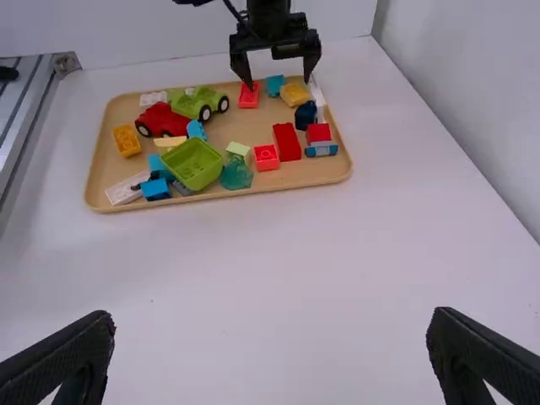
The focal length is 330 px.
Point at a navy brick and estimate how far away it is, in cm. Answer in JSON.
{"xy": [305, 117], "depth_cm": 51.5}
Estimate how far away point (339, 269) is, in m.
0.390
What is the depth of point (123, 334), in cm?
34.7
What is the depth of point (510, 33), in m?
0.431
